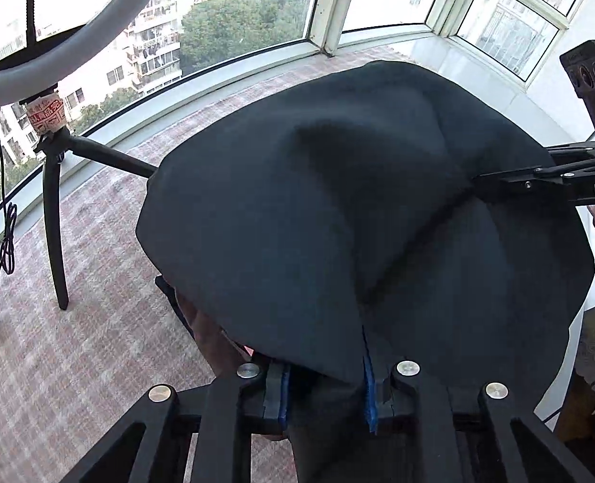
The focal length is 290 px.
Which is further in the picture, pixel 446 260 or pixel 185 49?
pixel 185 49

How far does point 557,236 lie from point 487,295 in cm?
8.7

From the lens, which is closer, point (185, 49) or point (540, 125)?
point (185, 49)

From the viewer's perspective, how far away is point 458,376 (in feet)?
0.431

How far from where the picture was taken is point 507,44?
0.843 metres

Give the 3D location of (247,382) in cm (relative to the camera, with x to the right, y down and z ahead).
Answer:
(-1.4, 3.8, 7.2)

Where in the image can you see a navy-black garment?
(331, 199)

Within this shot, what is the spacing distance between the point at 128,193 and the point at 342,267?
349mm

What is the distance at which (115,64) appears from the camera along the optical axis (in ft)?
1.100

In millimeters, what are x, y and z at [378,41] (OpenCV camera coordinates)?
(233, -610, 719)

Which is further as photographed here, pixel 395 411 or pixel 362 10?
pixel 362 10

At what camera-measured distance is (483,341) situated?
14.0 cm

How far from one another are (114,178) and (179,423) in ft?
1.293

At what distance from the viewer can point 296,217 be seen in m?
0.114

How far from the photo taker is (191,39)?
410 millimetres

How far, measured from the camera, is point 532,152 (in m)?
0.171

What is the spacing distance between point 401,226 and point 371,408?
11.0 cm

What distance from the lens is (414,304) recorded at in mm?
148
